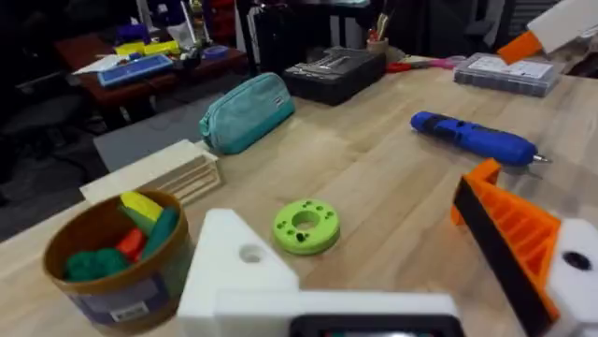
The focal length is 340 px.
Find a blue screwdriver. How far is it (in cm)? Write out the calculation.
Location: (476, 140)
Opposite edges: (411, 117), (534, 157)
Apparent size = sqrt((534 - 411)^2 + (157 - 117)^2) = 129 px
Real size: about 20.5 cm
Depth = focal length * real size / apparent size = 340 * 20.5 / 129 = 54.0 cm
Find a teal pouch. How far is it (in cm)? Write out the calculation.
Location: (249, 111)
Opposite edges: (229, 91), (262, 136)
Apparent size = sqrt((262 - 229)^2 + (136 - 91)^2) = 56 px
Real size: about 10.8 cm
Depth = focal length * real size / apparent size = 340 * 10.8 / 56 = 65.6 cm
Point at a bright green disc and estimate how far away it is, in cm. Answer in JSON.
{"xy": [306, 226], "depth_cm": 46.4}
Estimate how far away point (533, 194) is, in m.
0.47
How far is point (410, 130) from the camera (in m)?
0.65
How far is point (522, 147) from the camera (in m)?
0.49
